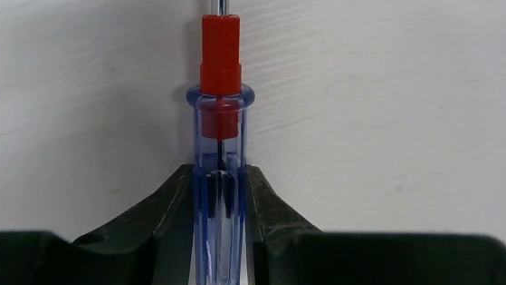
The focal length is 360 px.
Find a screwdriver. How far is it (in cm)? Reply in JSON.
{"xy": [220, 99], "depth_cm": 12.2}
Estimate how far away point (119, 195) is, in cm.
15.0
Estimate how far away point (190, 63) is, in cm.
13.5
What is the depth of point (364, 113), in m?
0.160
